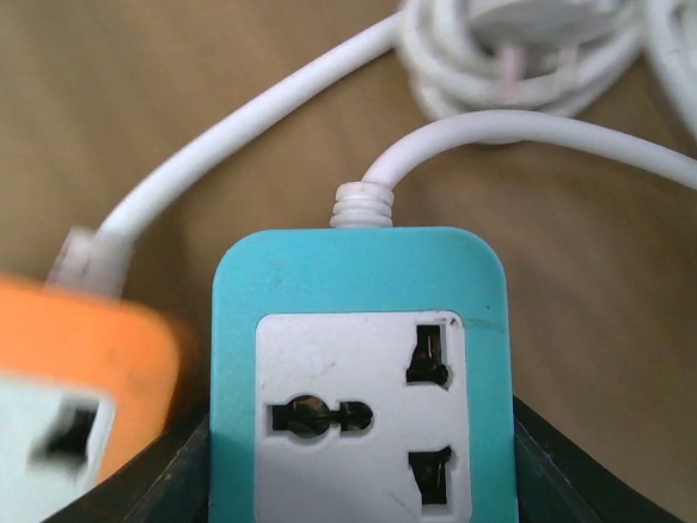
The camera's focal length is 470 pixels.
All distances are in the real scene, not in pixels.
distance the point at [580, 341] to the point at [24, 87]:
154 mm
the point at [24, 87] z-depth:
109 mm
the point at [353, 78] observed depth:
127 mm
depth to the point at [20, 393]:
74 mm
